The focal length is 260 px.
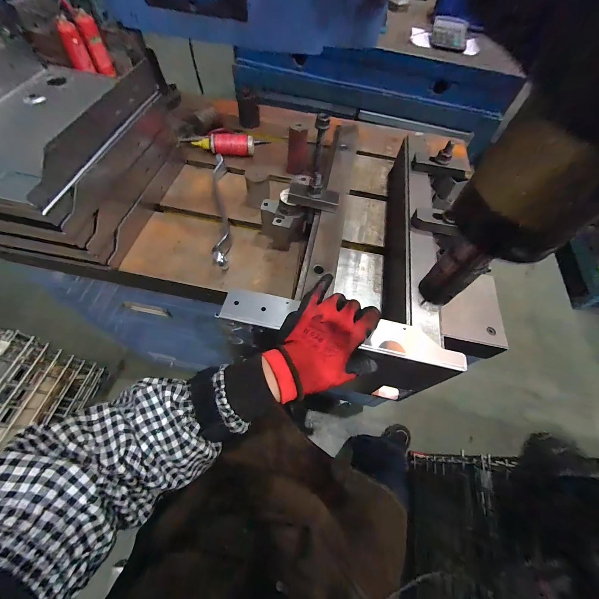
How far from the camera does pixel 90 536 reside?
18.7 centimetres

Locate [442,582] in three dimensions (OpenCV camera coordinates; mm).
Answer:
(234, 463, 431)

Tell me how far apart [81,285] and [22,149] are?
50.7 centimetres

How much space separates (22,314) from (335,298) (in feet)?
2.93

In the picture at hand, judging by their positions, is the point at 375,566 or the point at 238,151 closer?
the point at 375,566

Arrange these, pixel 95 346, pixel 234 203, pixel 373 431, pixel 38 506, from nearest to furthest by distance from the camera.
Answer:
pixel 38 506, pixel 234 203, pixel 95 346, pixel 373 431

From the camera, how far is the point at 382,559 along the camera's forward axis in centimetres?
43.7

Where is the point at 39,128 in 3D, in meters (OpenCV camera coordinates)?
(-0.439, -0.289, 0.445)

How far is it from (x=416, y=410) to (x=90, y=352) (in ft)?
4.07

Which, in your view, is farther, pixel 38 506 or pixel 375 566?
pixel 375 566

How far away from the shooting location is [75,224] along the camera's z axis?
355 mm

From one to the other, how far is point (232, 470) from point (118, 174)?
0.55 m

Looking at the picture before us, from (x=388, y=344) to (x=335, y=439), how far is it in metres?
0.87

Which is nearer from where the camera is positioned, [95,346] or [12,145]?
[12,145]

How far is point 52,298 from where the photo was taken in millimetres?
771

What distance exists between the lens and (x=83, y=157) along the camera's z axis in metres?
0.35

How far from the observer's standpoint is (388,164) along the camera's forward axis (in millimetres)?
634

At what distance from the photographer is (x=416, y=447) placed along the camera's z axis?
3.345 ft

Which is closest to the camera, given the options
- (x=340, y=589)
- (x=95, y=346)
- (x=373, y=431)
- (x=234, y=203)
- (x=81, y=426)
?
(x=81, y=426)

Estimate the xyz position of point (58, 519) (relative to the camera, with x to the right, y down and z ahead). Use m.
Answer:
(-0.161, 0.147, 0.176)

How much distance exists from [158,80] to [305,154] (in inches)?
17.59

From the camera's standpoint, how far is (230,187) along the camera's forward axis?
550mm

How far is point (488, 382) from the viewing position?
1125 millimetres
